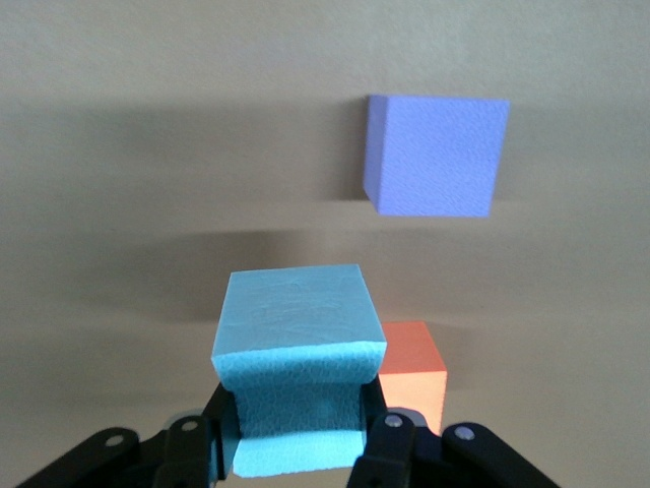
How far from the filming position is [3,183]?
257mm

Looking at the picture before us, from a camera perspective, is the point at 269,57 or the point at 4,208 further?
the point at 4,208

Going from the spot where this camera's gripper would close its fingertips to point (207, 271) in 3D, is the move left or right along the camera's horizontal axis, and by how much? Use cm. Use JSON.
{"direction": "left", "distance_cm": 7.7}

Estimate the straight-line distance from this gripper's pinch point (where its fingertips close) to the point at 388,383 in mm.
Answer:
119

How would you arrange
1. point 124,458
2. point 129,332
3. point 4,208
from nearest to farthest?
point 124,458, point 4,208, point 129,332

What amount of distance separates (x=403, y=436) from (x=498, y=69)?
0.748ft

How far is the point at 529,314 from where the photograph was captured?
0.315 meters

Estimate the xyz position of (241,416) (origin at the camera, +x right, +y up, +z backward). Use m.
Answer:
(-0.031, -0.060, -0.138)

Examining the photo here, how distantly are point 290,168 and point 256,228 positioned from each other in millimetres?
49

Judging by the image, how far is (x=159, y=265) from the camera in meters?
0.285

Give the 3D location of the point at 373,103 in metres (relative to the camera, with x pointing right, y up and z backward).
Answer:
(0.027, 0.085, -0.234)

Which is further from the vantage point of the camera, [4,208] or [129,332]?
[129,332]

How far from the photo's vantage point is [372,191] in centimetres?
22.8

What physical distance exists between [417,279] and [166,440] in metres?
0.222

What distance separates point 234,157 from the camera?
0.257 meters

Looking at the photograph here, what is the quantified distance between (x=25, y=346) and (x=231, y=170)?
0.221 m

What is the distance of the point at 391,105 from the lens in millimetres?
189

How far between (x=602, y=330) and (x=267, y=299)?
1.018ft

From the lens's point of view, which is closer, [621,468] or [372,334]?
[372,334]

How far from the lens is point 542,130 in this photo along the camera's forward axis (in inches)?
10.20

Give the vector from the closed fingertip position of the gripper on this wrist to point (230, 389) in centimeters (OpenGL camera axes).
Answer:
(-2.4, 0.9, 2.6)

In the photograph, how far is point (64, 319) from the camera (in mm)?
299

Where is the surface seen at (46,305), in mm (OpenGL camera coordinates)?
(-212, -45, -294)

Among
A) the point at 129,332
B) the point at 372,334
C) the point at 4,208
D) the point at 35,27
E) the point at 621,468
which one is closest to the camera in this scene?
the point at 372,334

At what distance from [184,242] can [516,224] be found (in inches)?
9.43

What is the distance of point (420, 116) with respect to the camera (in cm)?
19.1

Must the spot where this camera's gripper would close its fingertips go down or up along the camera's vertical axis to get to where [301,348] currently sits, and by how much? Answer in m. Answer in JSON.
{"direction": "up", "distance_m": 0.026}
